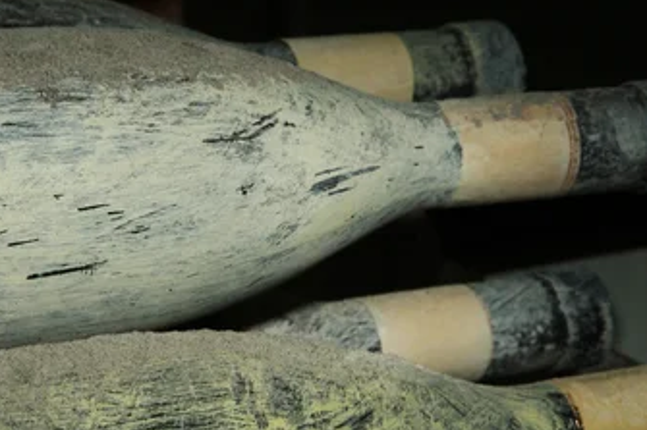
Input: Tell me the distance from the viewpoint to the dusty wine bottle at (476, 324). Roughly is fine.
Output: 28 inches.
